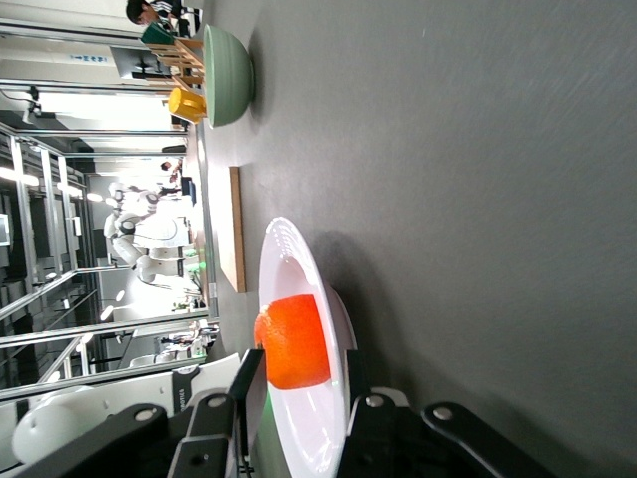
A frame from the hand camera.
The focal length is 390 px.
Point column 511, row 22 sits 12.7 cm from the camera.
Point column 417, row 306 sits 19.1 cm from the camera.
Point column 193, row 99 sits 96.0 cm from the camera.
Point column 490, row 463 sits 8.8 cm from the camera.
Point column 587, row 154 sits 10.6 cm from the camera.
